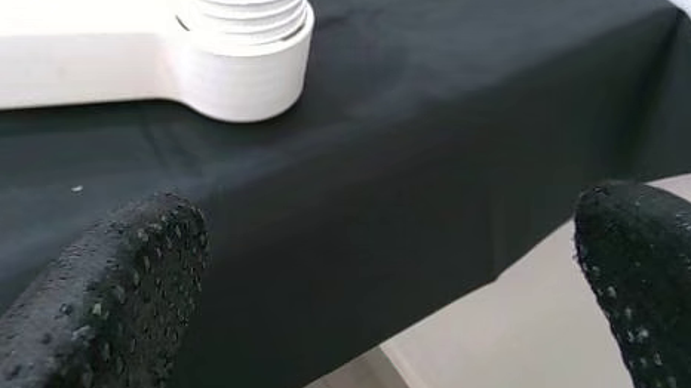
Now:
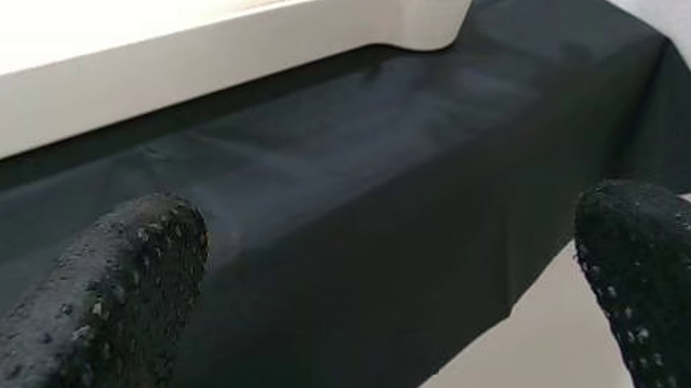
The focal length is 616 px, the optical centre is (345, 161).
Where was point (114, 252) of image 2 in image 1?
on the gripper
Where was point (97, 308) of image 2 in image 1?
on the gripper
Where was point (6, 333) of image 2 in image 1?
on the gripper
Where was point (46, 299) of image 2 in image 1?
on the gripper
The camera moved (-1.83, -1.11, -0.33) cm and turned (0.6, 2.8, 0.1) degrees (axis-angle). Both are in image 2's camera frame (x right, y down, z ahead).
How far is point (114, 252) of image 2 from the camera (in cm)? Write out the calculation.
Match in image 1: it moves with the camera, so can't triangulate
Depth by eye ≈ 7.4 cm
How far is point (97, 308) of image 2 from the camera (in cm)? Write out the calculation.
Match in image 1: it moves with the camera, so can't triangulate
Depth by eye ≈ 6.5 cm
